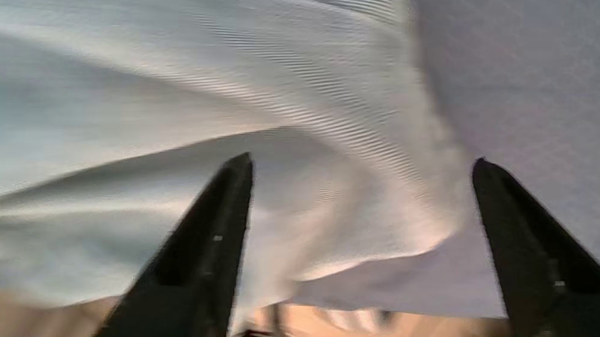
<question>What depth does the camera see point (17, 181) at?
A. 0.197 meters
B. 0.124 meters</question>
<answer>A.</answer>
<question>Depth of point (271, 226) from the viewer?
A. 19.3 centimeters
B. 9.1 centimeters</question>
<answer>A.</answer>
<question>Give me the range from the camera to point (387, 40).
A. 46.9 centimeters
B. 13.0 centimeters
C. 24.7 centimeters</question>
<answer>B.</answer>
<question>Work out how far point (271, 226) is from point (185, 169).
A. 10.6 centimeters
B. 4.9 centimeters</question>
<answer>B.</answer>
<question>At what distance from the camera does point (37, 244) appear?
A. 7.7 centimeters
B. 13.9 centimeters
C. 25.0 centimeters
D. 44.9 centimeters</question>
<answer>C.</answer>
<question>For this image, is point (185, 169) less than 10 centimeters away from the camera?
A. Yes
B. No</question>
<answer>B.</answer>
